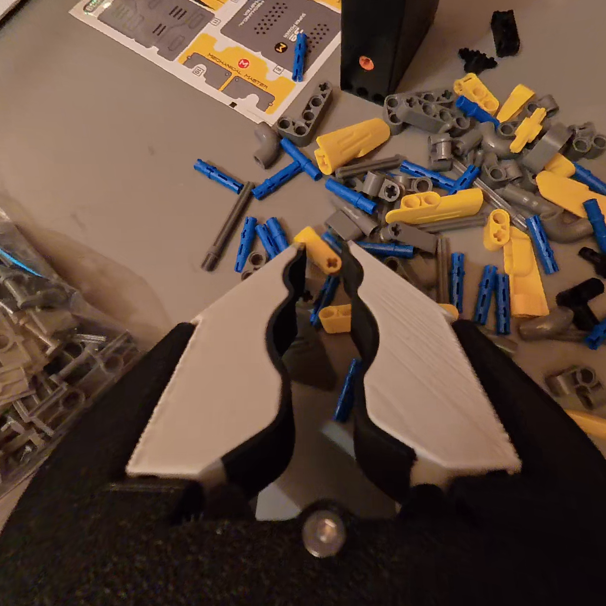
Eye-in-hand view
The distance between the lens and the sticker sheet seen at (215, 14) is 19.5 centimeters.
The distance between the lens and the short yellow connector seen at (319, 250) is 15.3 centimeters.
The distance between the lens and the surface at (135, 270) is 16.8 centimeters.
